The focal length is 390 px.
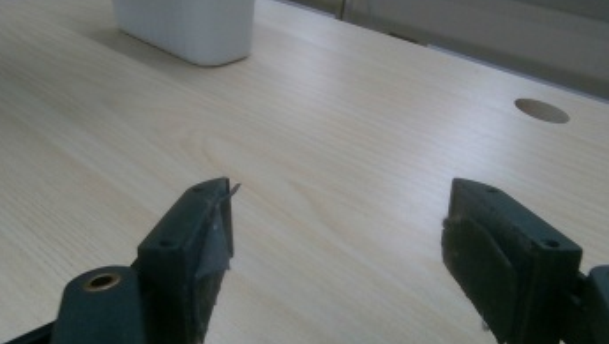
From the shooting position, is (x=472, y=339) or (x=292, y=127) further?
(x=292, y=127)

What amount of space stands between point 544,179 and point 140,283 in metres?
0.282

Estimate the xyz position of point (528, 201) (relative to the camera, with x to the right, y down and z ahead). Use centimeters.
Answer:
(14.3, 1.9, 24.2)

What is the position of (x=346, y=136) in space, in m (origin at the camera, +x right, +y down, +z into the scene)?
(0.031, -0.026, 0.280)

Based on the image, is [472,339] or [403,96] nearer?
[472,339]

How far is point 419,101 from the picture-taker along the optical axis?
34.4 centimetres

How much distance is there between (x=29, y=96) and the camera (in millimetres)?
270

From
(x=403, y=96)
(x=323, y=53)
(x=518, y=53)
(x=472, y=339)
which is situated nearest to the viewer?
(x=472, y=339)

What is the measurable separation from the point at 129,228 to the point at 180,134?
8.7 cm

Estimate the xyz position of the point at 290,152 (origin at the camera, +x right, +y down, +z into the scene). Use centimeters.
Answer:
(-0.9, -1.3, 25.4)

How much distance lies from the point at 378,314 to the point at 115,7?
14.91 inches

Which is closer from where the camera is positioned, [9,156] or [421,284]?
[421,284]

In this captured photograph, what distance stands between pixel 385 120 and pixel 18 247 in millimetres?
248

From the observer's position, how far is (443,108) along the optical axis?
339 mm

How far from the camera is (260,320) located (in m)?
0.155

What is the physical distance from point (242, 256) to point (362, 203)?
7.8 cm

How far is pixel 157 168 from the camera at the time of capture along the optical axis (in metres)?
0.224

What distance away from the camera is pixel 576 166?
28.7 cm

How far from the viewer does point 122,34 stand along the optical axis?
385 mm

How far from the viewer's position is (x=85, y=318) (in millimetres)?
55

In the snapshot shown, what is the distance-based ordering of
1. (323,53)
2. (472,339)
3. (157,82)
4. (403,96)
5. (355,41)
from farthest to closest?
(355,41) → (323,53) → (403,96) → (157,82) → (472,339)

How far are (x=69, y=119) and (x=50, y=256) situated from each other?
0.122 meters

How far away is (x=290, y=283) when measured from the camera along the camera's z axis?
17.1cm
